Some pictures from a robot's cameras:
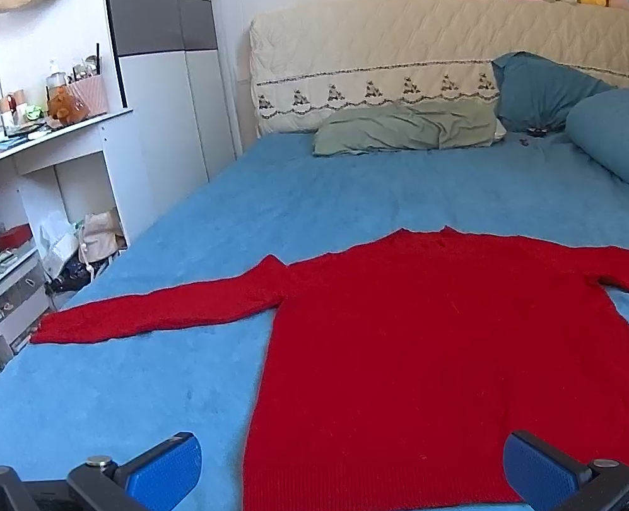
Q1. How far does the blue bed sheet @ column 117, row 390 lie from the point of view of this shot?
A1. around 0.531m

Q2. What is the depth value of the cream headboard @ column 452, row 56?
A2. around 1.771m

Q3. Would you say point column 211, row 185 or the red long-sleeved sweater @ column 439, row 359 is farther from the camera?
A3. point column 211, row 185

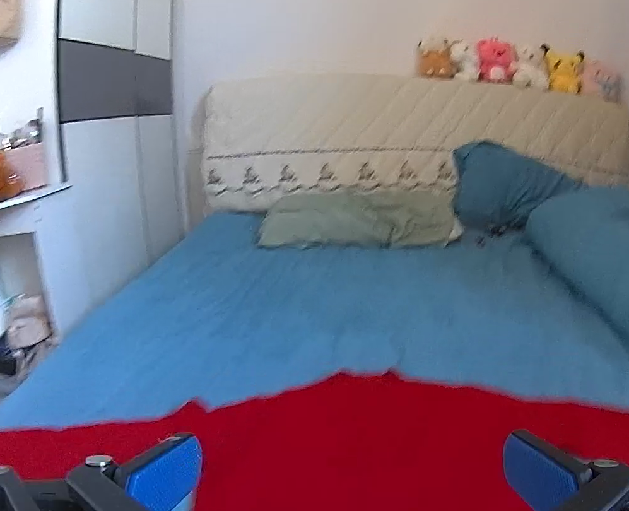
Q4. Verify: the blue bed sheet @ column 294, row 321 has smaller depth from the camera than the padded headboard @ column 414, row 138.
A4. yes

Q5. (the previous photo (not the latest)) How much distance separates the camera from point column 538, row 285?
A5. around 0.599m

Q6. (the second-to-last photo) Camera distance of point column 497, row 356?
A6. around 0.480m

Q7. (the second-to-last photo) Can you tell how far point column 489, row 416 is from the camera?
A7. around 0.400m

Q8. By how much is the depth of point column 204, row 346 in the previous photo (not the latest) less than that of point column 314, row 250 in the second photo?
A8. 0.878m

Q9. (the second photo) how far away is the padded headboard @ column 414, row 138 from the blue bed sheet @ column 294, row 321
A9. around 1.122m

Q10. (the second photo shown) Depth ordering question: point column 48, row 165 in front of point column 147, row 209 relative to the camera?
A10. yes

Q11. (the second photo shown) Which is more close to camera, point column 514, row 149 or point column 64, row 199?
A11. point column 64, row 199

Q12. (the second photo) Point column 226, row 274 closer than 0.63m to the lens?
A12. no

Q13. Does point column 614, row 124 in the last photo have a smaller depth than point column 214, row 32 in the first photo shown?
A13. yes

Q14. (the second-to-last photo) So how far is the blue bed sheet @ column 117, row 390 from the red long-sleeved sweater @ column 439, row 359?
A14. around 0.389m

